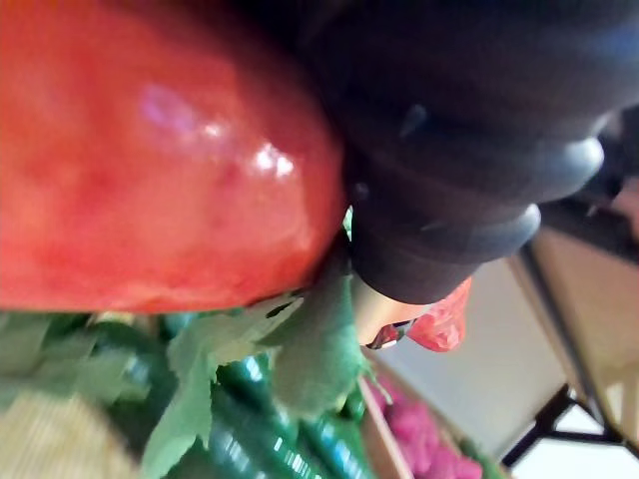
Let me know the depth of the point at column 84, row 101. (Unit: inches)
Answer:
about 2.0 inches
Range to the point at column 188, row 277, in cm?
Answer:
about 7.4 centimetres
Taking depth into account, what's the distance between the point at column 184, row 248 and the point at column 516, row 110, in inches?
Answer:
about 2.7 inches
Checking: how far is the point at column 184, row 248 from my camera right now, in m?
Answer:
about 0.069 metres
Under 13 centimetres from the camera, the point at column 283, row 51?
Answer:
yep
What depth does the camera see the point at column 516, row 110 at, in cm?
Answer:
about 4.6 centimetres
